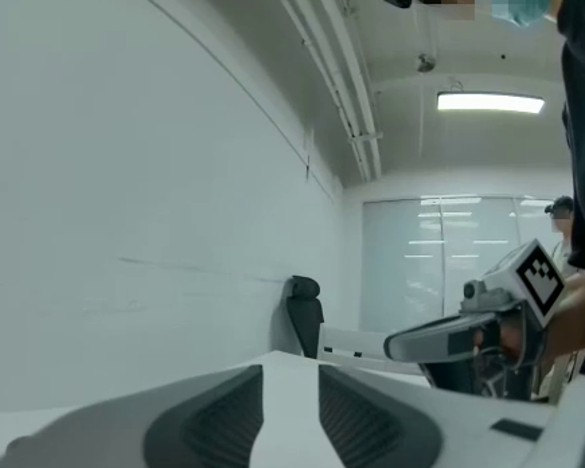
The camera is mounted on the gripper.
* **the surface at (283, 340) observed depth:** 1.25 meters.
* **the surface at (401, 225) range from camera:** 2.59 meters.
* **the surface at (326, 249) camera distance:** 2.16 meters.
